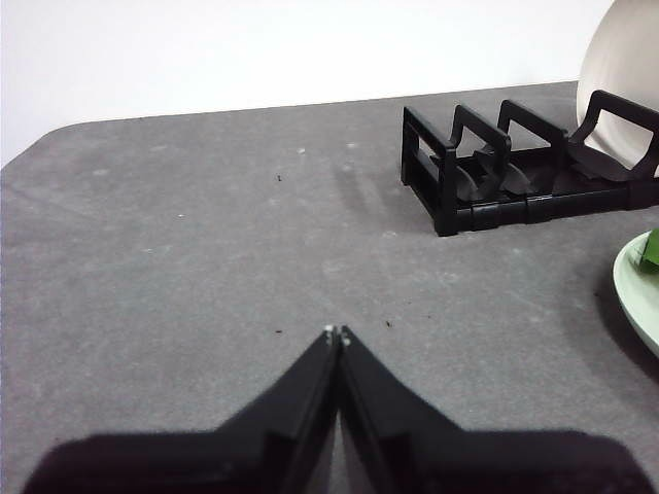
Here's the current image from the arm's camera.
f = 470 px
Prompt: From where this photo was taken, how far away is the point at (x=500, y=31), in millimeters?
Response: 723

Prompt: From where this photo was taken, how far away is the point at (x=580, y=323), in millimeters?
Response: 298

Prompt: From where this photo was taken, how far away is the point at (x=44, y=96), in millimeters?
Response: 671

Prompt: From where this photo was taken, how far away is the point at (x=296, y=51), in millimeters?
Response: 691

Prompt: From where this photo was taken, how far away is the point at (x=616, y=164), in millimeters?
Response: 442

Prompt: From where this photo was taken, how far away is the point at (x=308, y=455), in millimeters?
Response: 84

